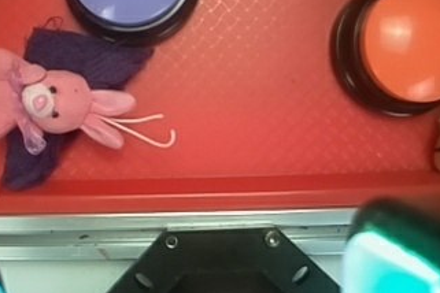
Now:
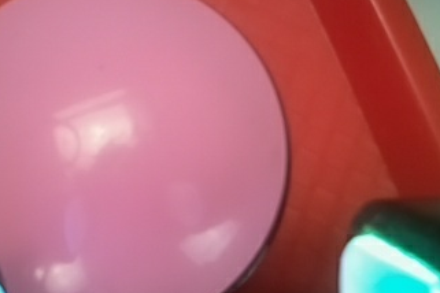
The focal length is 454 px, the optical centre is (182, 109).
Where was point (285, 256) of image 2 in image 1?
out of view
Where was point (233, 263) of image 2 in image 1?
out of view
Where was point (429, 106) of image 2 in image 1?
out of view
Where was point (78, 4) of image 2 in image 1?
out of view
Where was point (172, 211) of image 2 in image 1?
out of view
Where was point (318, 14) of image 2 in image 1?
out of view
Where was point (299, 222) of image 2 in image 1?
out of view
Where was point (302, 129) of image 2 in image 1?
out of view
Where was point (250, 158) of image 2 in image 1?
out of view
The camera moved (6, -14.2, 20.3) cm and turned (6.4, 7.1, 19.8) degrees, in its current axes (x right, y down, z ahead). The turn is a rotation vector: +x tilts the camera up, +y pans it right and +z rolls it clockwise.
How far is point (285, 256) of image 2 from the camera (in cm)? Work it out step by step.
Match in image 1: out of view, so can't triangulate
Depth by eye ≈ 11.9 cm
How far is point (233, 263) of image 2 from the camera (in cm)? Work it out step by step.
Match in image 1: out of view, so can't triangulate
Depth by eye ≈ 8.3 cm
